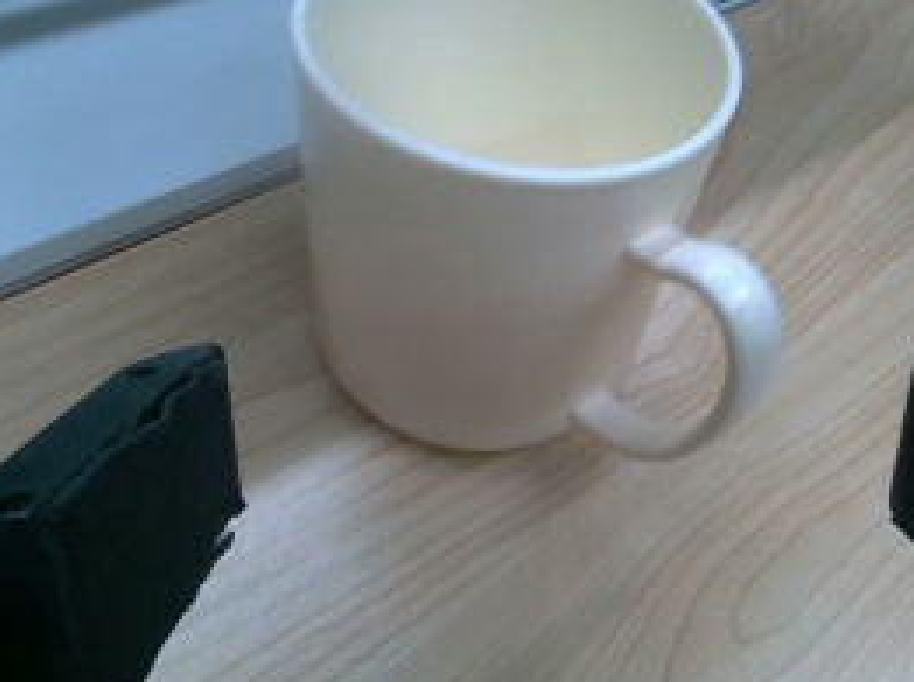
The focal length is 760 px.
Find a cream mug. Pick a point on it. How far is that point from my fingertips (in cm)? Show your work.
Where the fingertips would meet: pixel (551, 386), depth ~ 11.4 cm
Cream mug: pixel (520, 78), depth ~ 18.2 cm
Ahead = object depth - fingertip depth = 18.2 - 11.4 = 6.8 cm
Right of the fingertips ~ -0.2 cm
Down from the fingertips ~ -6.9 cm
Distance = sqrt(ahead**2 + right**2 + down**2) = sqrt(6.8**2 + (-0.2)**2 + (-6.9)**2) = 9.7 cm
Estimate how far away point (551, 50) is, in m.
0.176
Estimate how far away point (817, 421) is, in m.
0.204
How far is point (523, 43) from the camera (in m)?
0.176
